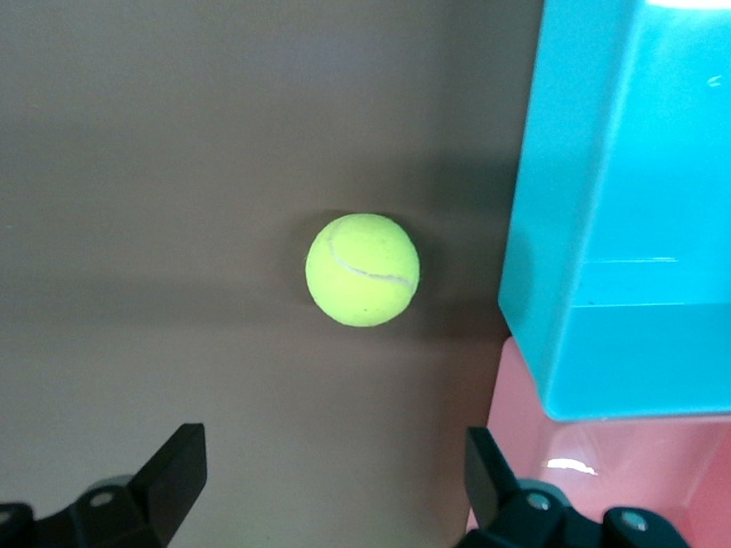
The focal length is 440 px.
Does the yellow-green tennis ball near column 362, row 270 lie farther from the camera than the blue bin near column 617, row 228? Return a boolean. False
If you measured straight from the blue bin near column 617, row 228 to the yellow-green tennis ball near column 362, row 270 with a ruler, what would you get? About 19.0cm.
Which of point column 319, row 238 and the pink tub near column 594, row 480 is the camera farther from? The pink tub near column 594, row 480.
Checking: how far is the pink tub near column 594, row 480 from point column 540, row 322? About 26.6cm.
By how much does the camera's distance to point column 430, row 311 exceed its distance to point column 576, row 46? About 12.2cm.
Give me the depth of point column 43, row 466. About 35.2cm.
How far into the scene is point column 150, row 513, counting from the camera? About 11.2cm.
